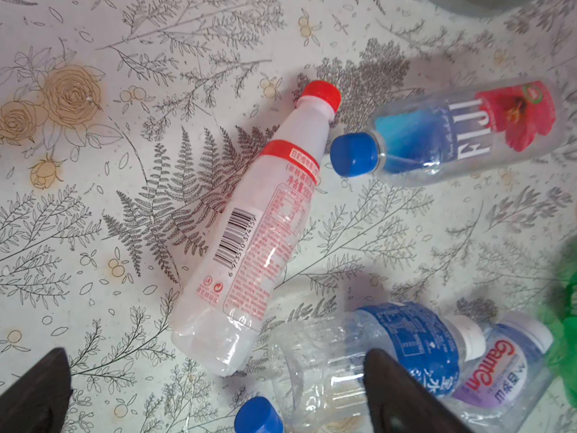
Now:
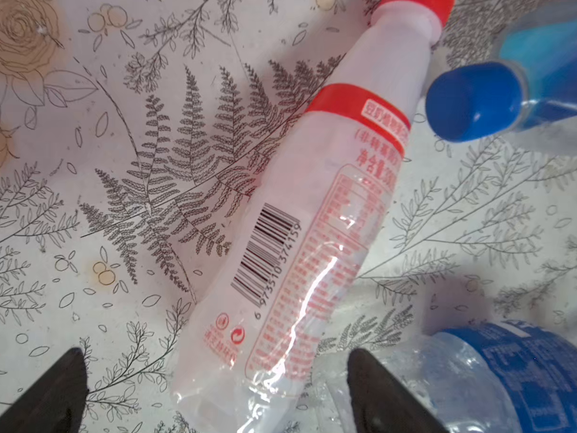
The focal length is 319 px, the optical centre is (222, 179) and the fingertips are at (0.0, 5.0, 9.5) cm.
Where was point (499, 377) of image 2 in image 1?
[385, 327]
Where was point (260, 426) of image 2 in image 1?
[234, 347]
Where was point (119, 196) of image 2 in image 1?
[132, 210]
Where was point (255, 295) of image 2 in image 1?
[228, 262]
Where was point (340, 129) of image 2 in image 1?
[277, 164]
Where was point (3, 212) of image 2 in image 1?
[46, 219]
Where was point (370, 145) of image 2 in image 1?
[294, 173]
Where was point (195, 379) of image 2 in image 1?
[188, 322]
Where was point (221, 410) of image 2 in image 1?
[206, 344]
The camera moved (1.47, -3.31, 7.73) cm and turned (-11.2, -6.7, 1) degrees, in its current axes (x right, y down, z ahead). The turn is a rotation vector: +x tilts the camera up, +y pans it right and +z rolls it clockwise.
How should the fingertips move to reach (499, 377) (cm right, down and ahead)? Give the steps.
Same point in image 1: (385, 327)
Lens distortion: small
Corrected for the turn = (385, 327) rotated by (11.2, 6.7, -1) degrees = (424, 261)
Disparity in y = 261 − 377 = -116 px
Pixels from centre = 261 − 179 = 82 px
Depth = (focal length × move down − pixels from centre × move ahead) ÷ disparity = (319 × (-3.31) − 82 × 7.73) ÷ (-116) = (-1055.89 − 633.86) ÷ (-116) = -1689.75 ÷ (-116) = 14.6 cm
Right of the camera ≈ 12.8 cm
Down from the camera ≈ 8.5 cm
Offset = (right, down, depth) − fingertips = (12.8, 8.5, 14.6) − (0.0, 5.0, 9.5) = (12.8, 3.5, 5.1) cm
Between the fingers? no
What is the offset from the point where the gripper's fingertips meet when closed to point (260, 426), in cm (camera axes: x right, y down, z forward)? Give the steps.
Same point in image 1: (234, 347)
Lens distortion: small
Corrected for the turn = (234, 347) rotated by (11.2, 6.7, -1) degrees = (272, 275)
Disparity in y = 275 − 426 = -151 px
Pixels from centre = 275 − 179 = 96 px
Depth = (focal length × move down − pixels from centre × move ahead) ÷ disparity = (319 × (-3.31) − 96 × 7.73) ÷ (-151) = (-1055.89 − 742.08) ÷ (-151) = -1797.97 ÷ (-151) = 11.9 cm
Right of the camera ≈ 1.4 cm
Down from the camera ≈ 8.6 cm
Offset = (right, down, depth) − fingertips = (1.4, 8.6, 11.9) − (0.0, 5.0, 9.5) = (1.4, 3.6, 2.4) cm
Between the fingers? no
